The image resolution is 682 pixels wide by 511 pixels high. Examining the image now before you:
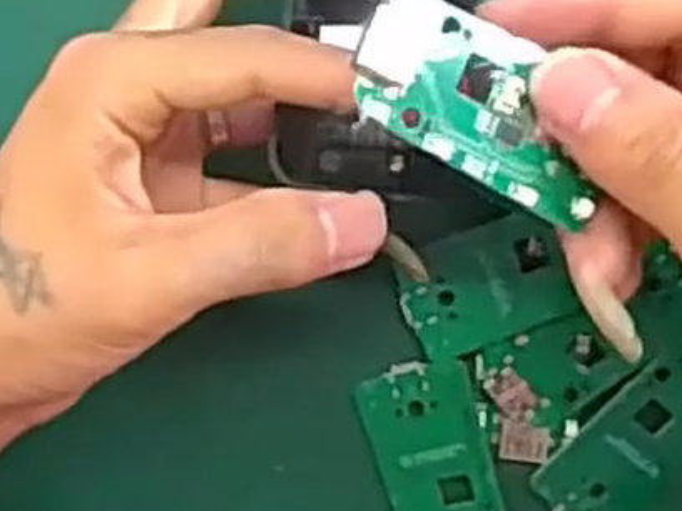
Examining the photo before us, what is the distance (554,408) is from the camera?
353mm

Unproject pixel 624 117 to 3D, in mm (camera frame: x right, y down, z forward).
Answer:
(56, -28, 260)

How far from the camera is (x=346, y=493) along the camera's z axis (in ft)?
1.210

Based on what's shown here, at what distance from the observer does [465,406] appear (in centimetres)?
35.3

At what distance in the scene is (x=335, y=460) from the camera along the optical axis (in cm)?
36.8

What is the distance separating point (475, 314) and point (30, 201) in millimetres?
134

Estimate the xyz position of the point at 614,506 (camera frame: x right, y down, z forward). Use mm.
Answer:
(75, 69, 356)

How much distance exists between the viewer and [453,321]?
0.350 meters

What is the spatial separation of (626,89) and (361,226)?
6.2 centimetres

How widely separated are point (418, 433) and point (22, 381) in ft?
0.408

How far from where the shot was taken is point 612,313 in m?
0.274

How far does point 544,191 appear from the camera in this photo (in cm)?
27.3

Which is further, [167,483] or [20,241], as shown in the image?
[167,483]

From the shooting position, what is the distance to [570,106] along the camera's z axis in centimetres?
26.3

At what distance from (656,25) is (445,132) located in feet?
0.153

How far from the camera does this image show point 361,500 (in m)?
0.369

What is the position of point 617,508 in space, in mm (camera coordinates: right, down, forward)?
(75, 70, 356)

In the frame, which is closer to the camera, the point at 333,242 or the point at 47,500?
the point at 333,242

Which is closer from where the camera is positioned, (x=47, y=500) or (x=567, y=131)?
(x=567, y=131)

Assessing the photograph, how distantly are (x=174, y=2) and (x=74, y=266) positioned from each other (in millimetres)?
79

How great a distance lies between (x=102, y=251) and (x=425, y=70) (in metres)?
0.078
